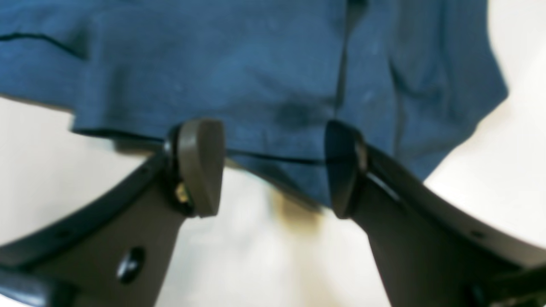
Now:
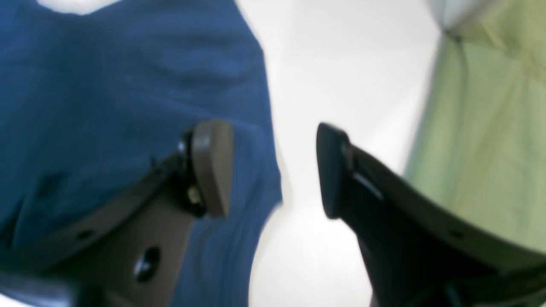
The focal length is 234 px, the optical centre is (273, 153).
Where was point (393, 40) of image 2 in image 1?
out of view
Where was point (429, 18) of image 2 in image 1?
out of view
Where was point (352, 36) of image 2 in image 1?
out of view
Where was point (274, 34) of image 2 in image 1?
out of view
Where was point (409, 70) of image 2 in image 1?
out of view
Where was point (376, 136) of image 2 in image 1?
out of view
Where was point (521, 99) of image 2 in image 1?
out of view
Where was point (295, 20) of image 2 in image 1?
out of view
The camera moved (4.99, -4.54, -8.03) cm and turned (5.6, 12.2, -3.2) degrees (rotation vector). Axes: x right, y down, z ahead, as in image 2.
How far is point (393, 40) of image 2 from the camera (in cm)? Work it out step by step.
Same point in image 1: out of view, so can't triangulate
Depth ≈ 25.7 cm
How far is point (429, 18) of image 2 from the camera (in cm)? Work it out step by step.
Same point in image 1: out of view, so can't triangulate
Depth ≈ 26.3 cm
